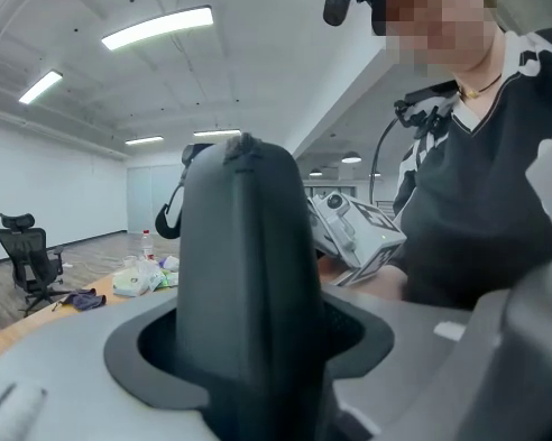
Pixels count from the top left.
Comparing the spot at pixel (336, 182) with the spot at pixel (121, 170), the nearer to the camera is the spot at pixel (121, 170).
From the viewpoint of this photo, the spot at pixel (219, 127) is 480 cm away.
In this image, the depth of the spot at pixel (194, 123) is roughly 439 cm.
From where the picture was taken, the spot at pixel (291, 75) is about 274 cm away.
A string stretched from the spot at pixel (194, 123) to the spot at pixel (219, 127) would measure 81 cm.
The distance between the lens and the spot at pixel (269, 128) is 503 cm.
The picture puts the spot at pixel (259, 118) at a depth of 446 cm.
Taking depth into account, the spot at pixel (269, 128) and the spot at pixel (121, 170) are 538 cm apart.
